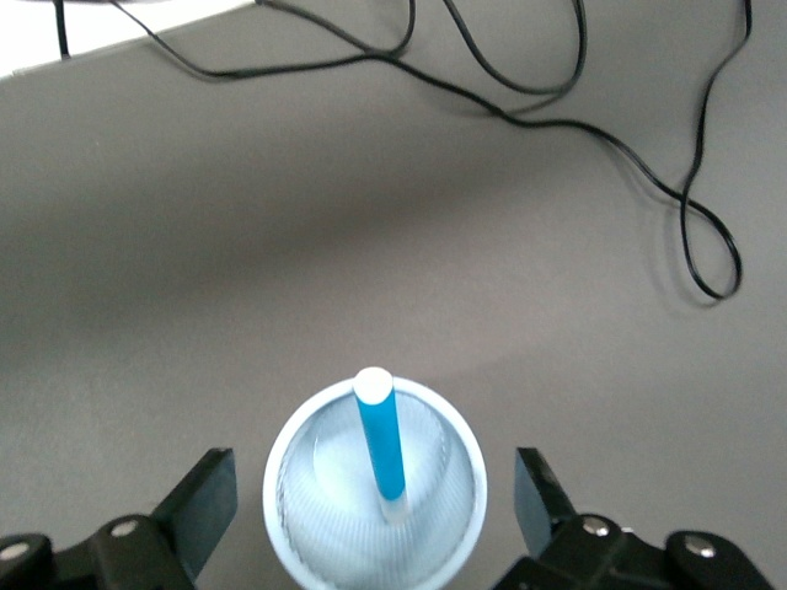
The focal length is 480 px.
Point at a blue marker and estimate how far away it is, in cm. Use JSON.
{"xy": [380, 438], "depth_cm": 19.2}
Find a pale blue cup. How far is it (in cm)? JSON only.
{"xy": [331, 529], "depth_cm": 23.7}
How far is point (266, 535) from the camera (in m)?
0.273
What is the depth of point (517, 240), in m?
0.314
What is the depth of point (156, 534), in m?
0.105
